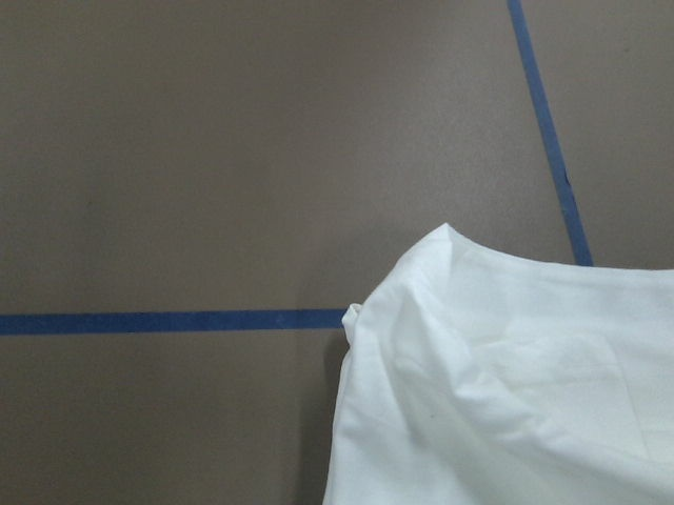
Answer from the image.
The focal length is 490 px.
Q1. How far does the camera sit from point x=616, y=260?
A1. Roughly 268 millimeters from the viewpoint.

Q2. How far does the camera sit from point x=136, y=398?
A2. Roughly 221 millimeters from the viewpoint.

Q3. How far does the camera sit from point x=263, y=422?
A3. Roughly 222 millimeters from the viewpoint.

Q4. How far does the camera sit from point x=514, y=144?
A4. Roughly 293 millimeters from the viewpoint.

Q5. How far does the camera sit from point x=171, y=265?
A5. Roughly 246 millimeters from the viewpoint.

